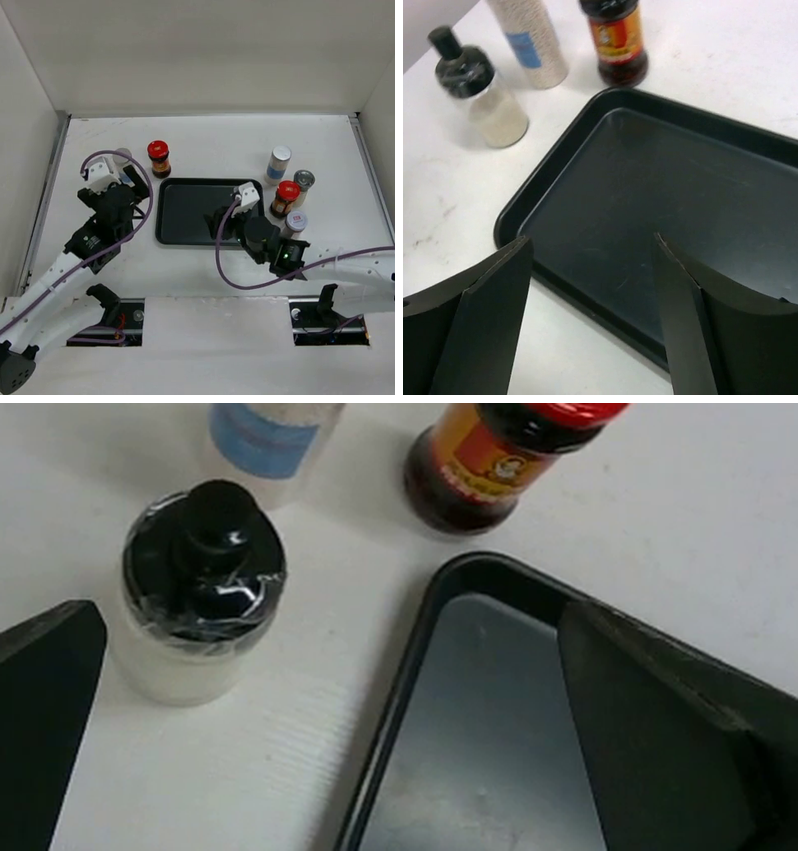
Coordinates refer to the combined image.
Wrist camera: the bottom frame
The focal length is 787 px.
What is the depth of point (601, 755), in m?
0.125
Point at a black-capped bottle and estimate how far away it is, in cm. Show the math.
Location: (201, 592)
Opposite edges: (121, 566), (273, 617)
Apparent span = √((273 - 121)² + (617 - 566)²) = 160 px
True span ≈ 5.6 cm
Distance = focal length × true span / apparent span = 787 × 5.6 / 160 = 27.5 cm
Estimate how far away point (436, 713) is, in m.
0.394
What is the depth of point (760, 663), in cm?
46.3
